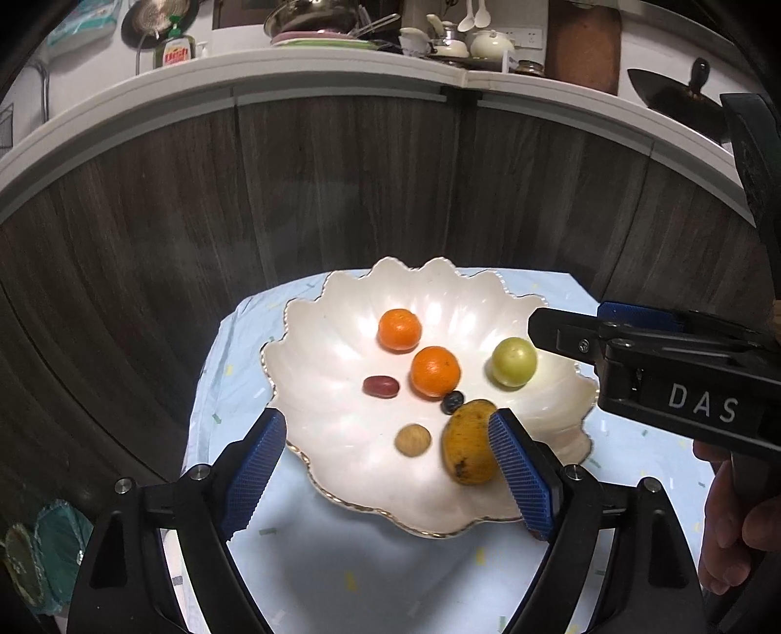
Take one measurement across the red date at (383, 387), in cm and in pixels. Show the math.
Actual size ≈ 3.4 cm
Edges: (362, 387), (400, 387)
Size in the image = 400 - 362 = 38 px
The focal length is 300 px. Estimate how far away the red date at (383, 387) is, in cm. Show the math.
Distance from the camera = focal length * actual size / size in the image = 300 * 3.4 / 38 = 26.8 cm
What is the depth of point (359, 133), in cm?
39.7
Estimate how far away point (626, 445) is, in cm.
22.5
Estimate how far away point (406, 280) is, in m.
0.33
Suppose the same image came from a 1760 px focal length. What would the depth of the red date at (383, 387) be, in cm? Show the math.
Distance from the camera = focal length * actual size / size in the image = 1760 * 3.4 / 38 = 157.5 cm
